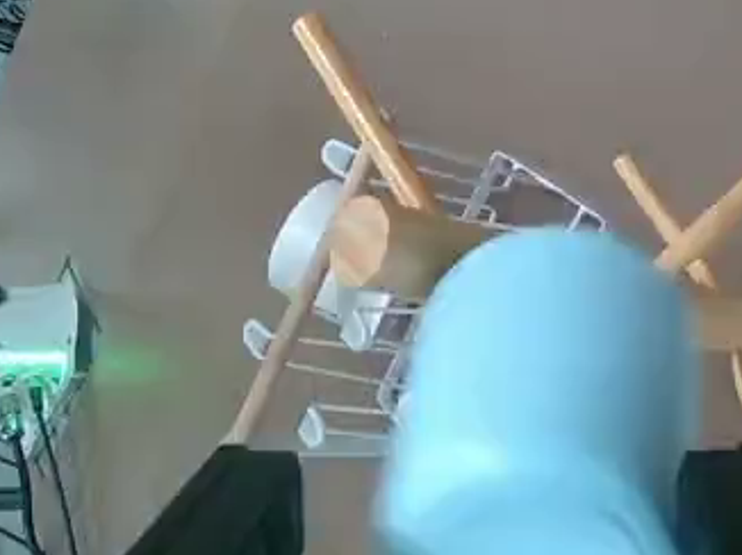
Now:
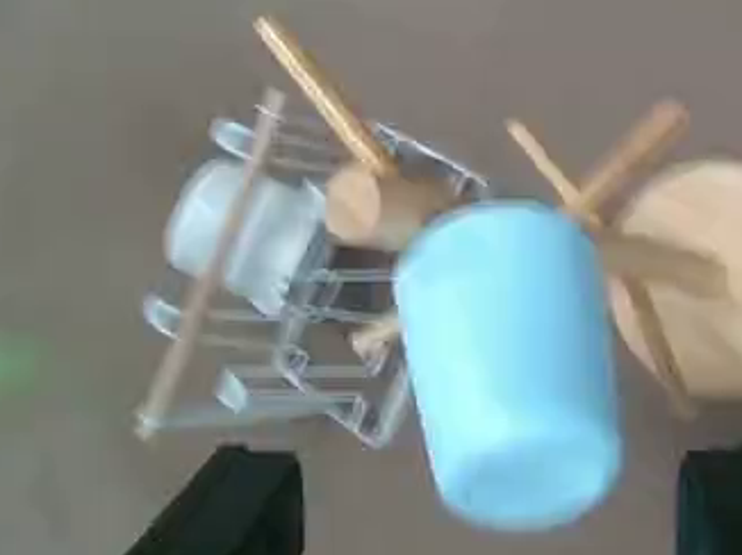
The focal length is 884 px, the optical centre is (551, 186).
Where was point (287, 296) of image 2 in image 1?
[379, 328]
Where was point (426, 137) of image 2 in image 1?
[549, 169]
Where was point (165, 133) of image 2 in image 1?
[300, 148]
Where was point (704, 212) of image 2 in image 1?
out of view
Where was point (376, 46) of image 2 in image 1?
[506, 68]
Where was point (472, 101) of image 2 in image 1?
[598, 131]
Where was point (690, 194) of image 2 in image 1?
out of view
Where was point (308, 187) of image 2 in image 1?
hidden
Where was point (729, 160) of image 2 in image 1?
out of view
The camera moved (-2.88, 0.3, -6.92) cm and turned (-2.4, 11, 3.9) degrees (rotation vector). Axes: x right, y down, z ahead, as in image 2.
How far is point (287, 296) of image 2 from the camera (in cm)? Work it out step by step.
Match in image 1: (379, 328)
Lens distortion: small
Without the rotation = (379, 328) rotated by (2.4, -11, -3.9) degrees = (205, 315)
Disparity in x = 205 - 287 = -82 px
Pixels from centre = 205 - 551 = -346 px
Depth = (focal length * move right - pixels from centre * move ahead) / disparity = (884 * (-2.88) - (-346) * (-6.92)) / (-82) = (-2545.92 - 2394.32) / (-82) = -4940.24 / (-82) = 60.2 cm
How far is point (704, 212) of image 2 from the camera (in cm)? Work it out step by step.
Match in image 1: out of view, so can't triangulate
Estimated depth: about 57.3 cm
